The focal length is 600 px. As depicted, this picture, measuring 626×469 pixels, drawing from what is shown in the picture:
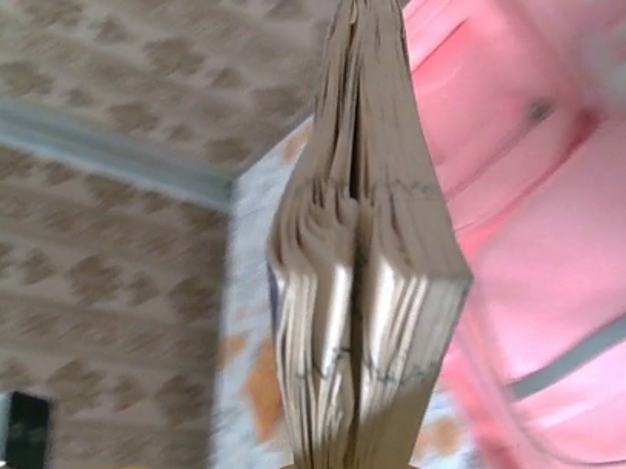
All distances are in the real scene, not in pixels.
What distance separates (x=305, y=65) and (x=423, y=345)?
0.673m

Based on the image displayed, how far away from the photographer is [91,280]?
2.616 ft

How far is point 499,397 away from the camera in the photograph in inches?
12.39

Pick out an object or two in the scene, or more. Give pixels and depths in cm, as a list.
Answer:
- page block (363,299): 5.8 cm

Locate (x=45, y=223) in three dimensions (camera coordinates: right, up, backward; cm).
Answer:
(-34.6, 1.3, -78.9)

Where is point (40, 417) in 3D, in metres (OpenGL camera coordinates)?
(-0.149, -0.100, -0.327)

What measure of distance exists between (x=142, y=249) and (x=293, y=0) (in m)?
0.413

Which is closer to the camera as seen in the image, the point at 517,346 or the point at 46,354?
the point at 517,346

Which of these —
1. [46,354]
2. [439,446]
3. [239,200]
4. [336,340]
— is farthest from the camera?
[239,200]

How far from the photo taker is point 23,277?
75.3cm

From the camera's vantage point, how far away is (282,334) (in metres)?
0.060

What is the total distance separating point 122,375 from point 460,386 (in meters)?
0.542

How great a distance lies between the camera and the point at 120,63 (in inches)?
28.03

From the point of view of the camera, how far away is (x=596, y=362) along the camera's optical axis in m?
0.268

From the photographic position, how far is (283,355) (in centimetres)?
6.1

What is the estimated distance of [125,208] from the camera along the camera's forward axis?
2.810 ft

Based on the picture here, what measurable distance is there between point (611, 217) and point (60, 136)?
28.85 inches

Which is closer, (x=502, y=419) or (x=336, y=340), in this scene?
(x=336, y=340)
